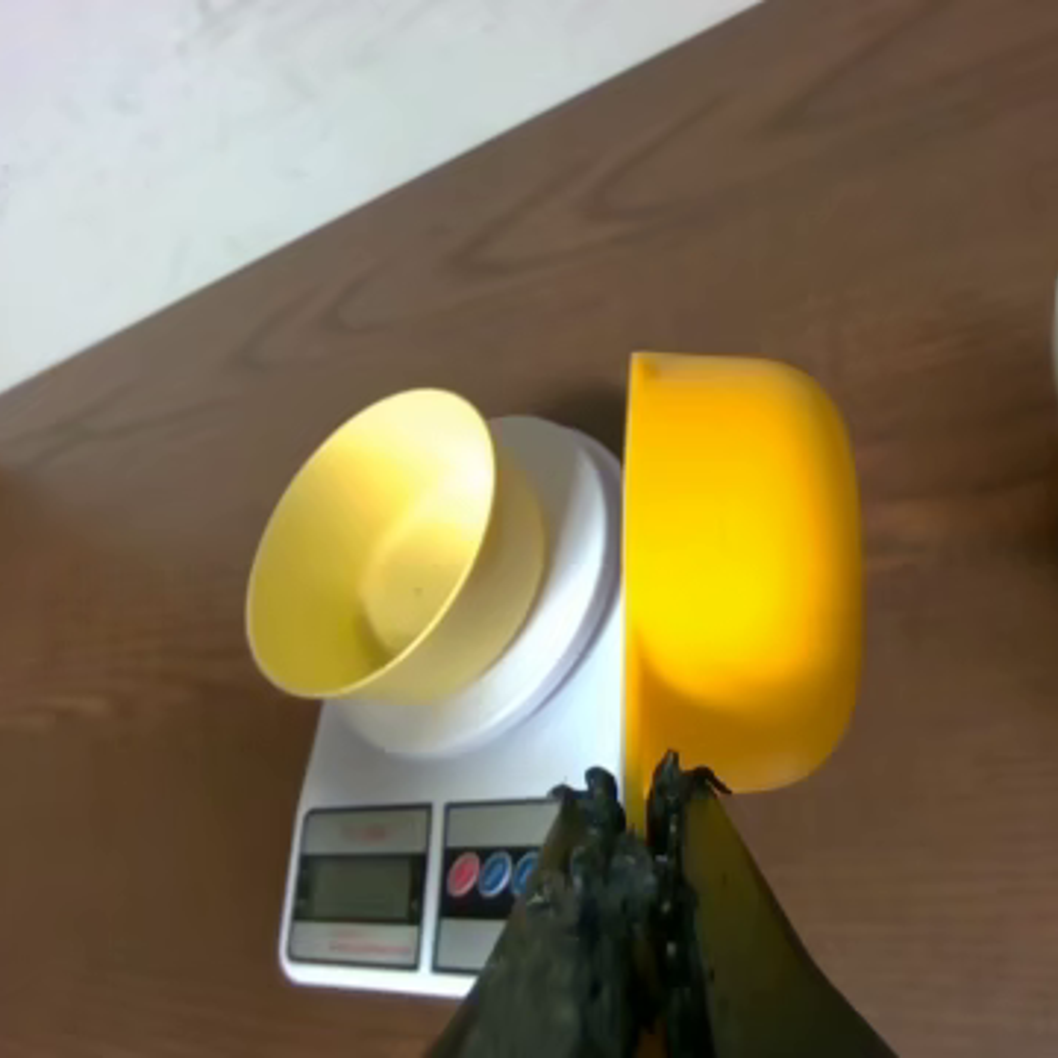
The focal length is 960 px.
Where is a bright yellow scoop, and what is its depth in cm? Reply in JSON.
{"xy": [742, 468], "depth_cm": 11.3}
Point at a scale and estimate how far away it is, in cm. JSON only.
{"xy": [427, 809], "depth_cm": 34.7}
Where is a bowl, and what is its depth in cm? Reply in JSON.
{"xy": [395, 577], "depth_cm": 38.3}
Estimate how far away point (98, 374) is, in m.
0.779
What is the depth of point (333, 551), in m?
0.383
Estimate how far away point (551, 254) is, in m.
0.507
